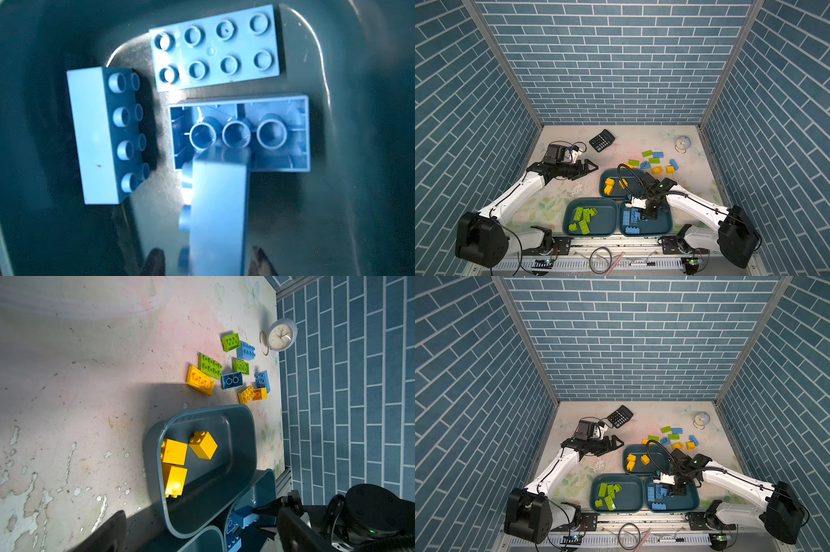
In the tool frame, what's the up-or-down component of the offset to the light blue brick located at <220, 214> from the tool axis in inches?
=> up 0.7 in
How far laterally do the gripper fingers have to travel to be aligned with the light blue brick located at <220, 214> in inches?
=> right 0.3 in
